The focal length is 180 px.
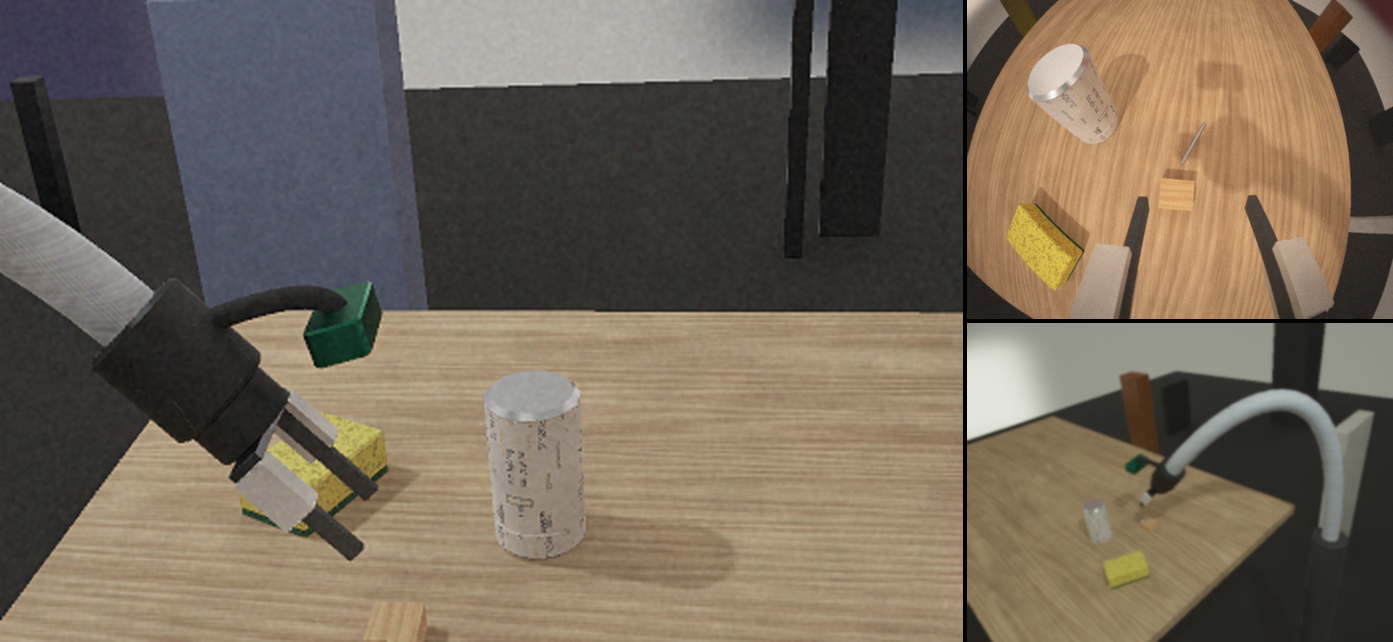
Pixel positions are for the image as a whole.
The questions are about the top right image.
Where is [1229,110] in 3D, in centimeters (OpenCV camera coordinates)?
(7.4, -7.3, 24.6)

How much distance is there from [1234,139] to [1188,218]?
12.3 centimetres

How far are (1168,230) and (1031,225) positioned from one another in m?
0.176

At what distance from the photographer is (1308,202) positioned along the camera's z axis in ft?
0.738

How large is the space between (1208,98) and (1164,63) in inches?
3.81

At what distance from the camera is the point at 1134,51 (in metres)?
0.260

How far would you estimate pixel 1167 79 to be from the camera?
0.250 metres

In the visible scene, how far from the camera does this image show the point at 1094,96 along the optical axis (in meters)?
0.142

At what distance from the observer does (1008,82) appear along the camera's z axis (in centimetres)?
23.0

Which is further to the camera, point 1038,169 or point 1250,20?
point 1250,20

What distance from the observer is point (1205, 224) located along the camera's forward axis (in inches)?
8.16

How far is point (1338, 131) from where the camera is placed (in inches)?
10.47

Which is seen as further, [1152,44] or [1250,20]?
[1250,20]

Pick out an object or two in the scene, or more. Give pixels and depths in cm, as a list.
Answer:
- can (1073, 93): 11.5 cm
- block (1176, 194): 19.3 cm
- sponge (1043, 245): 14.6 cm

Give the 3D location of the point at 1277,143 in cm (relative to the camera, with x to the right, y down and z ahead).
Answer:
(15.1, -2.5, 24.2)

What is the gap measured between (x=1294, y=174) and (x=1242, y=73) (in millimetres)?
191

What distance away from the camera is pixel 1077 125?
0.510ft

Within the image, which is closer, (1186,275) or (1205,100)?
(1186,275)
